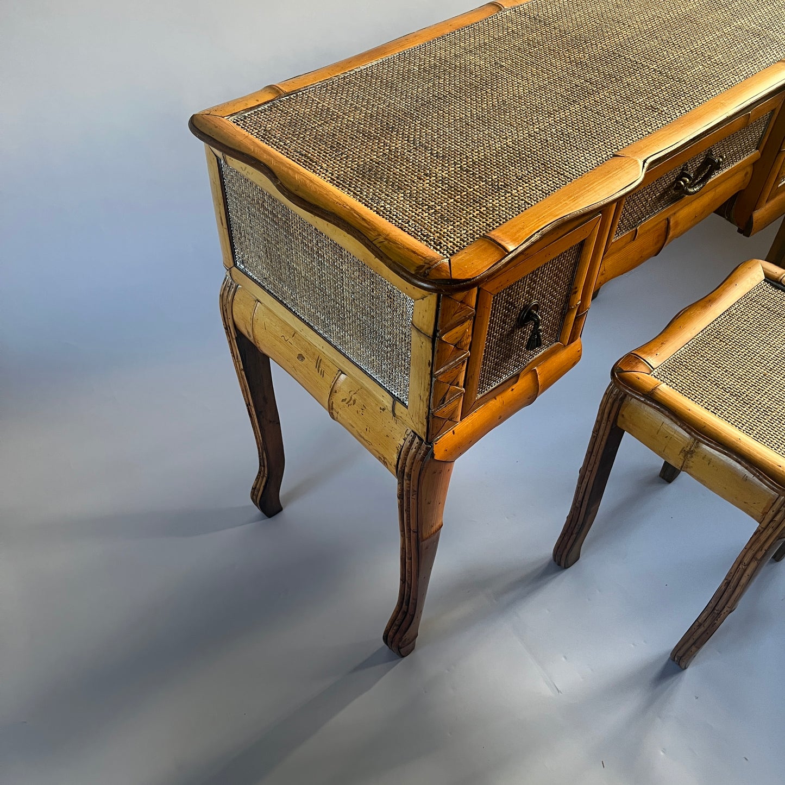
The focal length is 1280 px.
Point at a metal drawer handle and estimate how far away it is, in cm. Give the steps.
Position in the image: (699, 175)
Edges: (677, 192), (724, 156)
Apparent size = √((724 − 677)² + (192 − 156)²) = 59 px
Actual size ≈ 8.6 cm
Distance = focal length × actual size ÷ apparent size = 1280 × 8.6 ÷ 59 = 186.6 cm
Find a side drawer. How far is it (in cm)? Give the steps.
Position in the image: (529, 312)
Edges: (463, 413), (598, 215)
Apparent size = √((598 − 463)² + (413 − 215)²) = 240 px
Actual size ≈ 30.4 cm
Distance = focal length × actual size ÷ apparent size = 1280 × 30.4 ÷ 240 = 162.1 cm
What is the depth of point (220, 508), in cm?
219.5
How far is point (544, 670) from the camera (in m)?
1.97
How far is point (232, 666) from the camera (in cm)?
196.3
